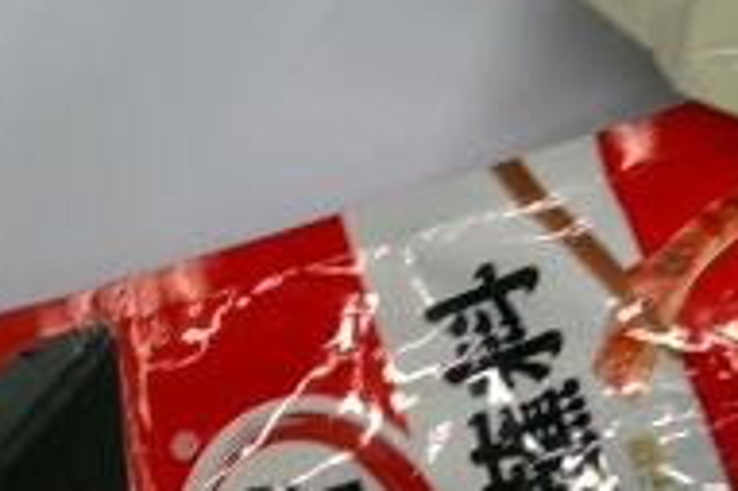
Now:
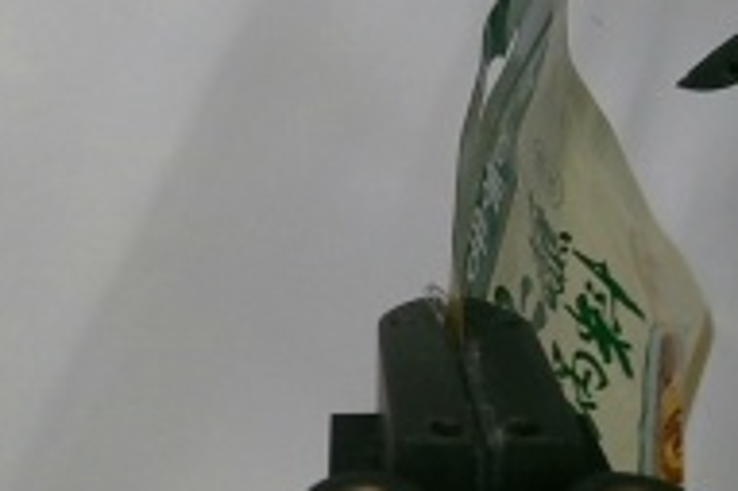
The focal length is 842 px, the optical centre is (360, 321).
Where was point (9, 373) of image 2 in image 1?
out of view
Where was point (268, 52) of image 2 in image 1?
out of view
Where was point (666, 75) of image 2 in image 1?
out of view
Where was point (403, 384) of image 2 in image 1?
on the gripper
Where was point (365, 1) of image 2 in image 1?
out of view
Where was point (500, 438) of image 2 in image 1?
on the gripper
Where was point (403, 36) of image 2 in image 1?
out of view
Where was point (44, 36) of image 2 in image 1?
out of view
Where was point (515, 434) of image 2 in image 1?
on the gripper
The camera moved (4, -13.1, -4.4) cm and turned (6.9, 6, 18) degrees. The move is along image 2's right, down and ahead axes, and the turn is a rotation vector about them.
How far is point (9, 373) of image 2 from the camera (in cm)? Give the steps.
In image 1: out of view, so can't triangulate
Depth ≈ 28.4 cm
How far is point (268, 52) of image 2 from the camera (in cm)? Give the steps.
In image 1: out of view, so can't triangulate
Depth ≈ 31.1 cm
